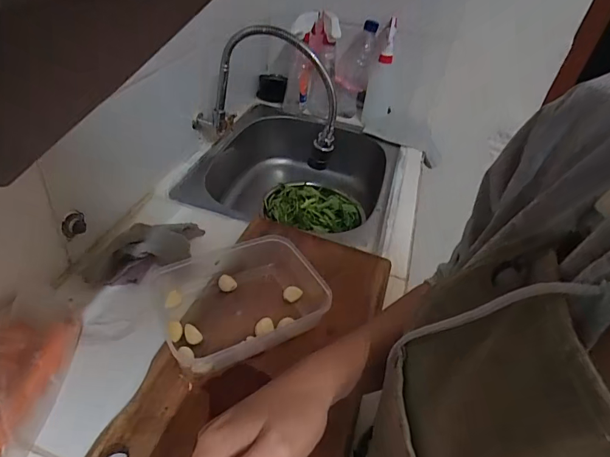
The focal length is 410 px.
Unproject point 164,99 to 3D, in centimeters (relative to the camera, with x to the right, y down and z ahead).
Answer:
(-33.0, -30.3, 92.7)

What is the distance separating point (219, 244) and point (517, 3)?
37.64 inches

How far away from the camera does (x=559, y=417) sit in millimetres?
161

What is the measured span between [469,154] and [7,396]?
105.2 centimetres

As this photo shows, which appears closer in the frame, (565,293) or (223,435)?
(565,293)

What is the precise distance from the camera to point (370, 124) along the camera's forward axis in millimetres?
1050

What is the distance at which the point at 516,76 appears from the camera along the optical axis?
1.160m

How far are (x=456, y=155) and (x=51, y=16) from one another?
0.992m

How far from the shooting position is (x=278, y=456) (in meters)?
0.228

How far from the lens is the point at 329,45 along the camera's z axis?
0.969m

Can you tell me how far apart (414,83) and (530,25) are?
34.4 cm

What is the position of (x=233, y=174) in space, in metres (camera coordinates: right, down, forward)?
(-0.181, -0.136, 1.005)

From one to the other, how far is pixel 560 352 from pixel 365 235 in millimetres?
535

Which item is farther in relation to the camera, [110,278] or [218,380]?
[110,278]

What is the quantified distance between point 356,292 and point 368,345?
9.82 inches

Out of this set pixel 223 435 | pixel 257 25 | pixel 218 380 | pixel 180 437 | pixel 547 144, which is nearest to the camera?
pixel 223 435

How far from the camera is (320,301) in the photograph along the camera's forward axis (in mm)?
535

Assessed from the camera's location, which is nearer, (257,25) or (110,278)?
(110,278)

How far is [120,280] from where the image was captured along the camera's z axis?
541 mm

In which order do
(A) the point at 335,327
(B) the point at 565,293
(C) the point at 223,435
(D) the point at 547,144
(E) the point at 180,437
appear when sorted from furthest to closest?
(A) the point at 335,327 > (E) the point at 180,437 > (D) the point at 547,144 > (C) the point at 223,435 > (B) the point at 565,293

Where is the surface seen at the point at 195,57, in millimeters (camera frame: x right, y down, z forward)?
(-203, -316, 736)

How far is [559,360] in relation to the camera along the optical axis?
17.0 cm

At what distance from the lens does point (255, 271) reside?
1.828 feet
